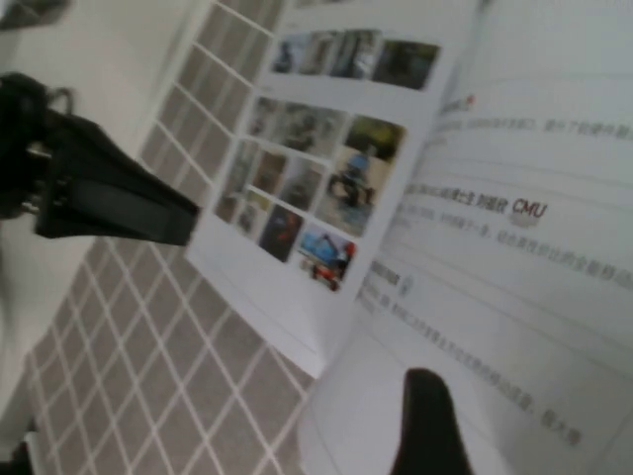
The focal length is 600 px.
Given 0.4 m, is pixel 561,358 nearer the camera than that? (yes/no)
Yes.

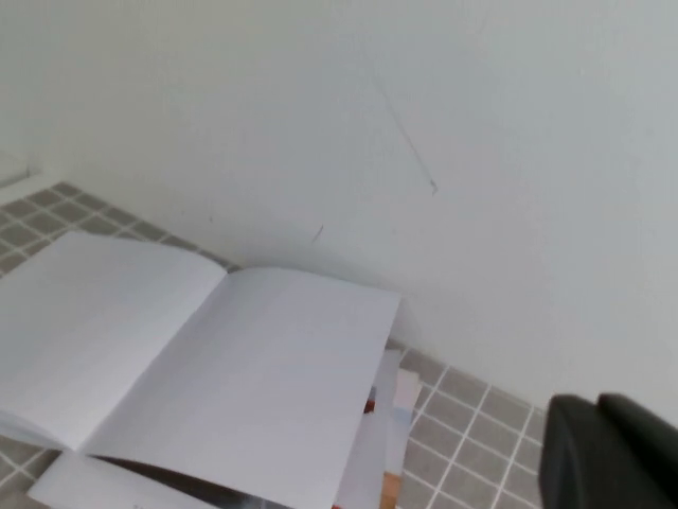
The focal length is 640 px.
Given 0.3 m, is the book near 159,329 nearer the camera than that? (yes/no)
No.

